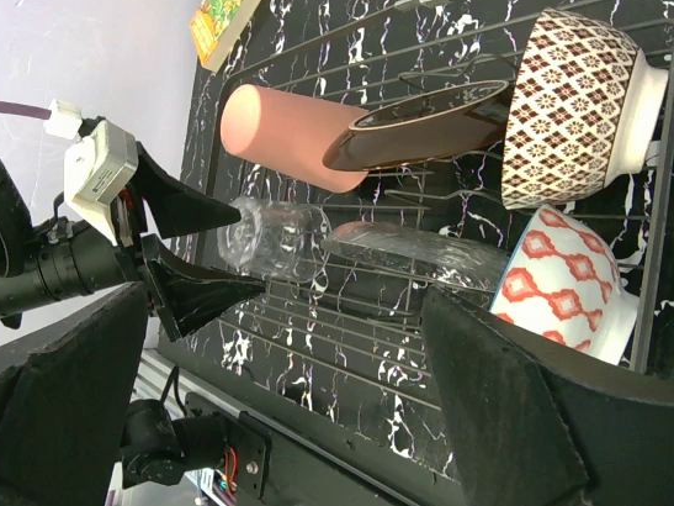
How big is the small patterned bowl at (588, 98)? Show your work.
Real size ≈ 9.3 cm
Edge pixels: (560, 202), (606, 23)
Size in pixels = √((606 − 560)² + (202 − 23)²) = 185 px
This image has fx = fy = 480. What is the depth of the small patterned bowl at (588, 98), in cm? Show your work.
Distance from the camera = focal length × real size ÷ size in pixels = 480 × 9.3 ÷ 185 = 24.1 cm
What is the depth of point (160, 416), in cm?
55.7
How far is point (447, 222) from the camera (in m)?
0.414
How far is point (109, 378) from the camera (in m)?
0.118
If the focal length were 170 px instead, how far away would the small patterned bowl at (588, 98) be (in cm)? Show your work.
Distance from the camera = focal length × real size ÷ size in pixels = 170 × 9.3 ÷ 185 = 8.5 cm
